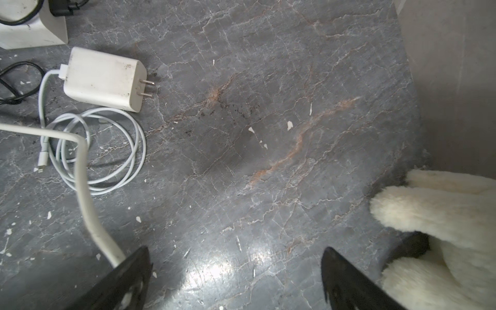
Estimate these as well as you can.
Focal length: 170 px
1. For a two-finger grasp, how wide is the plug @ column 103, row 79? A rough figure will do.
To grasp the plug @ column 103, row 79, the gripper must open about 47 millimeters.
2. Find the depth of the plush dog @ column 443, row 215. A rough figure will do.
The distance between the camera and the plush dog @ column 443, row 215 comes out to 165 millimeters.
